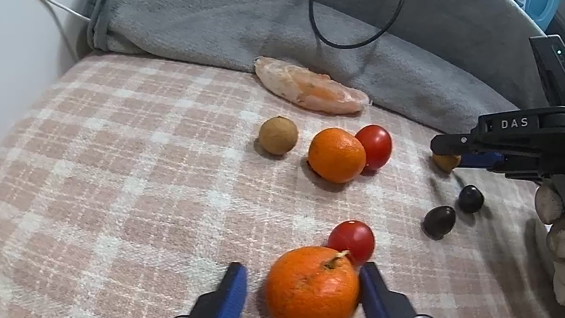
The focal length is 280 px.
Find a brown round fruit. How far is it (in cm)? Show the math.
Location: (279, 136)
Edge pixels: (273, 156), (280, 116)
Size in the image = √((280 - 273)² + (156 - 116)²) = 41 px
Real size ≈ 2.5 cm
Depth = focal length × real size / size in the image = 280 × 2.5 / 41 = 17.1 cm
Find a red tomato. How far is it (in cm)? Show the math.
Location: (352, 241)
Edge pixels: (334, 227), (372, 253)
Size in the image = √((372 - 334)² + (253 - 227)²) = 46 px
Real size ≈ 2.4 cm
Depth = focal length × real size / size in the image = 280 × 2.4 / 46 = 14.6 cm
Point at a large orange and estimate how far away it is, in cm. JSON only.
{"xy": [313, 291], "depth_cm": 10.0}
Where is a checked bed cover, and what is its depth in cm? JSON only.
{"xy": [102, 185], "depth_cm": 12.3}
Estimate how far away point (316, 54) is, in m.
0.237
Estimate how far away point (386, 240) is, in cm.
16.9
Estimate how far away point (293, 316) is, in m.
0.100
